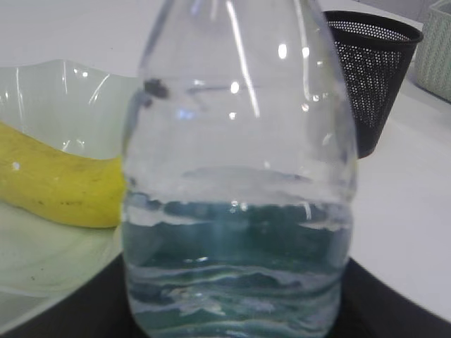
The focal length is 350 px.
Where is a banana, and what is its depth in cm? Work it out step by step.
Position in the image: (69, 189)
Edges: (46, 218), (65, 152)
Span in the image = sqrt((65 - 46)^2 + (218 - 152)^2) = 69 px
Physical span: about 4.0 cm
Depth = focal length * physical span / span in the image = 350 * 4.0 / 69 = 20.3 cm
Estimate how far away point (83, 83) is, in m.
0.269
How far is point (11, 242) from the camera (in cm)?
19.5
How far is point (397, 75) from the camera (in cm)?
26.4
